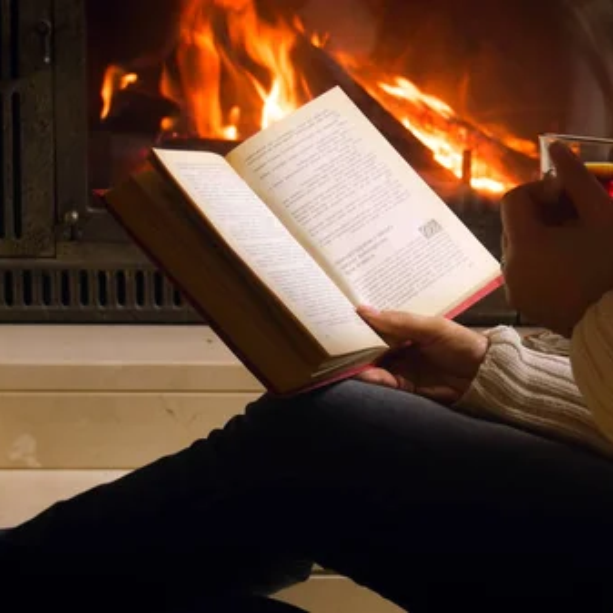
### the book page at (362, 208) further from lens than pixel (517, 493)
yes

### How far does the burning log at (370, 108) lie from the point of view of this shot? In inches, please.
92.5 inches

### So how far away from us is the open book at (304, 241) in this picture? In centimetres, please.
159.5 centimetres

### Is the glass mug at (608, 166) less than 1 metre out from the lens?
no

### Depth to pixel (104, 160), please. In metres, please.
2.354 metres

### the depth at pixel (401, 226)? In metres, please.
1.648 metres

